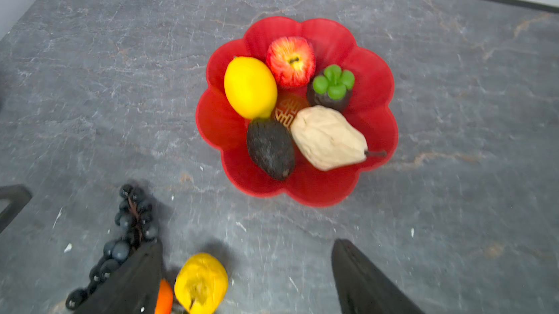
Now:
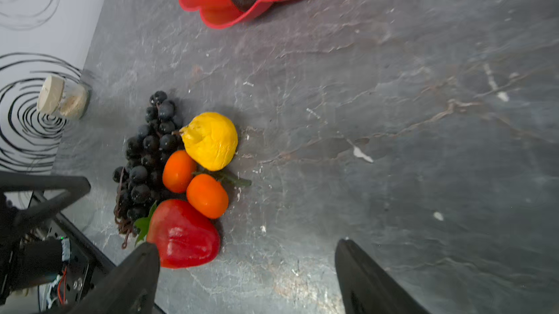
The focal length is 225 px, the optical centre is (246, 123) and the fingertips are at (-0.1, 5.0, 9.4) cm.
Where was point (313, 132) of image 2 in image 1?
[291, 302]
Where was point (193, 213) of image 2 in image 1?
out of view
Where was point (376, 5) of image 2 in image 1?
[349, 217]
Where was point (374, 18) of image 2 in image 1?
[346, 227]
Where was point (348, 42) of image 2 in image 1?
[327, 235]
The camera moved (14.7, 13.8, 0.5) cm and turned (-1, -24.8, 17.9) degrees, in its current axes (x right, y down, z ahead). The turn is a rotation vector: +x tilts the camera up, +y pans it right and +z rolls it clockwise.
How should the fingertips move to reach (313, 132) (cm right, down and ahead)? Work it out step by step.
In image 1: (291, 302)
Lens distortion: small
With the camera's turn undone = (291, 302) rotated by (1, 24.8, -17.9) degrees = (481, 299)
Disparity in x = 481 - 313 = 168 px
Pixels from centre = 481 - 246 = 235 px
Depth = (focal length * move right - pixels from centre * move ahead) / disparity = (225 * 14.7 - 235 * 0.5) / 168 = (3307.5 - 117.5) / 168 = 3190 / 168 = 19.0 cm
Right of the camera = (x - centre x) * depth / focal length = (313 - 246) * 19.0 / 225 = 5.7 cm
Down from the camera = (y - centre y) * depth / focal length = (132 - 123) * 19.0 / 225 = 0.8 cm
Offset = (right, down, depth) - fingertips = (5.7, 0.8, 19.0) - (-0.1, 5.0, 9.4) = (5.8, -4.2, 9.6) cm
Between the fingers? no
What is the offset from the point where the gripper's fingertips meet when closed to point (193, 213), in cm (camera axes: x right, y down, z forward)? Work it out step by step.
In image 1: out of view, so can't triangulate
Depth ~ 21.9 cm
Right of the camera ~ -5.1 cm
Down from the camera ~ 8.2 cm
Offset = (right, down, depth) - fingertips = (-5.1, 8.2, 21.9) - (-0.1, 5.0, 9.4) = (-5.0, 3.2, 12.5) cm
Between the fingers? no
